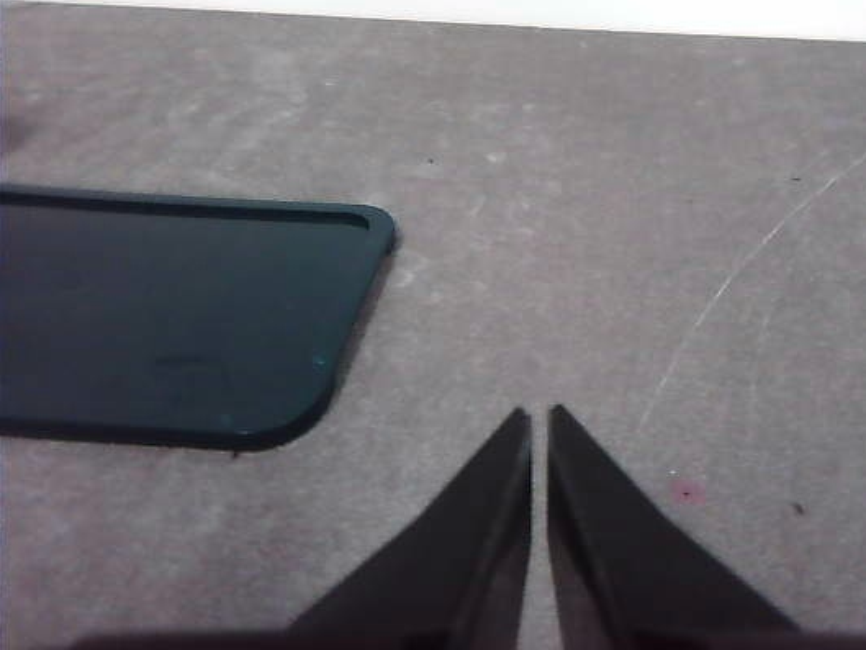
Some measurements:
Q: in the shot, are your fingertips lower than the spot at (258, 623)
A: No.
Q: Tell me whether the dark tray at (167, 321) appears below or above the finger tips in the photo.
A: Above.
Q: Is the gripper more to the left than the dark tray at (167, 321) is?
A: No.
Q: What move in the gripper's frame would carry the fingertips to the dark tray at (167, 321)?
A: Left by 15.8 cm, down by 6.9 cm, forward by 18.2 cm.
